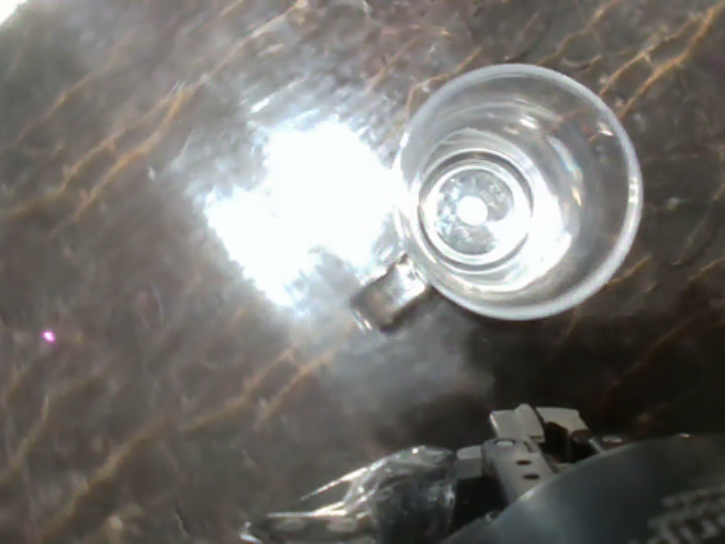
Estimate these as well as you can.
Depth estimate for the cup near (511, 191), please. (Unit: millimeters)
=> 344 millimeters
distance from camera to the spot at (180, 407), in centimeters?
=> 36.9 centimeters
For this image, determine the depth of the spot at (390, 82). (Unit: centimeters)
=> 35.7 centimeters
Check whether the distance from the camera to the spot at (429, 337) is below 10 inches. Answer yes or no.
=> No
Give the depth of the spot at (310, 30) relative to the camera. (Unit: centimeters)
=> 36.0 centimeters
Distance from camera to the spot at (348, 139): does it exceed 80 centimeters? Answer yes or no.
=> No
